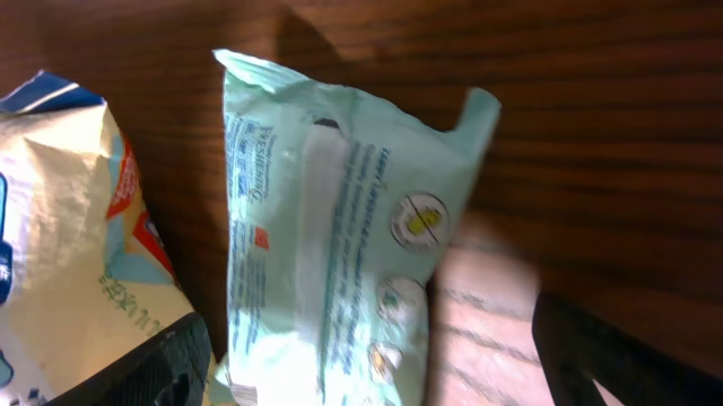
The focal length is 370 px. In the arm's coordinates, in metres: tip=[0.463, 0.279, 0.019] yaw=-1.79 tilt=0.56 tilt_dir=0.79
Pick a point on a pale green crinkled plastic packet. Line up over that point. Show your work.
Pale green crinkled plastic packet: at (350, 181)
Spot straight below the gripper: (357, 335)
Gap right in the image: about 0.001 m
Gap up in the image: about 0.040 m
Image right, in the arm's axes = (cos(yaw), sin(yaw)) = (cos(-1.79), sin(-1.79)) = (-0.217, -0.976)
Image up, in the arm's axes = (-sin(yaw), cos(yaw)) = (0.976, -0.217)
Move = gap right * image right + gap up * image up = 0.001 * (-0.217, -0.976) + 0.040 * (0.976, -0.217) = (0.039, -0.010) m
Target = tip + move = (0.463, 0.279) + (0.039, -0.010) = (0.502, 0.269) m
Distance to move = sqrt(0.039^2 + (-0.010)^2) = 0.040 m
Lined up before the move (within 0.02 m)? 0.040 >= 0.02, so no
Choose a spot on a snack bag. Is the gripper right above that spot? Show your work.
Snack bag: at (92, 297)
Spot straight below the gripper: (357, 335)
Gap right in the image: about -0.099 m
Gap up in the image: about -0.006 m, after correcting for the viewing angle (in raw pixels, the point is above the landing spot)
Image right, in the arm's axes = (cos(yaw), sin(yaw)) = (cos(-1.79), sin(-1.79)) = (-0.217, -0.976)
Image up, in the arm's axes = (-sin(yaw), cos(yaw)) = (0.976, -0.217)
Move = gap right * image right + gap up * image up = -0.099 * (-0.217, -0.976) + (-0.006) * (0.976, -0.217) = (0.016, 0.098) m
Target = tip + move = (0.463, 0.279) + (0.016, 0.098) = (0.479, 0.377) m
Distance to move = sqrt(0.016^2 + 0.098^2) = 0.099 m
Lined up (within 0.02 m)? 0.099 >= 0.02, so no
